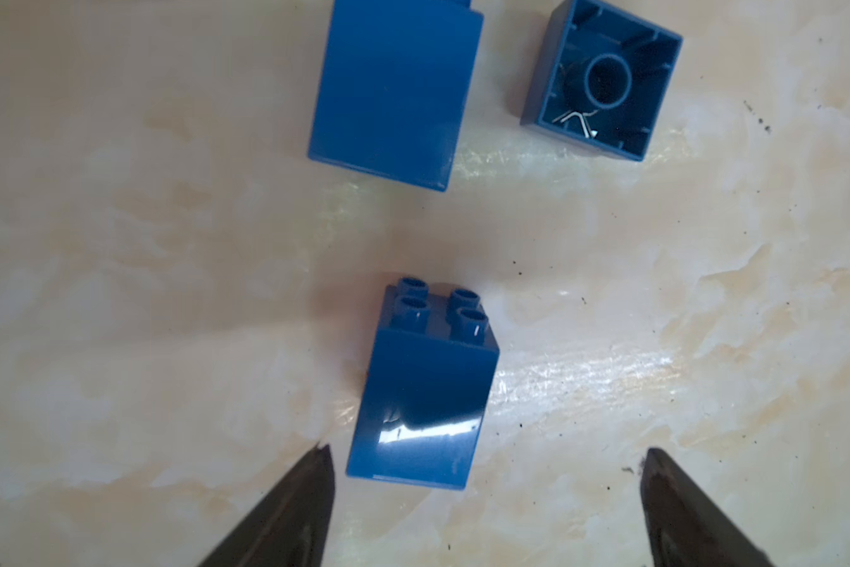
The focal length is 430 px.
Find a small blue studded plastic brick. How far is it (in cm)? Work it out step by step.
Location: (425, 407)
Opposite edges: (367, 374), (487, 400)
Size in the image = √((487 - 367)² + (400 - 374)²) = 123 px
Physical size ≈ 3.1 cm
Distance from the camera = focal length · physical size / size in the image = 430 · 3.1 / 123 = 10.8 cm
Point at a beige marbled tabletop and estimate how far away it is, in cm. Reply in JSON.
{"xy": [807, 313], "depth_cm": 15.7}
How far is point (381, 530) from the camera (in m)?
0.145
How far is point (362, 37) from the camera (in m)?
0.089
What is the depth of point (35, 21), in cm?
10.5
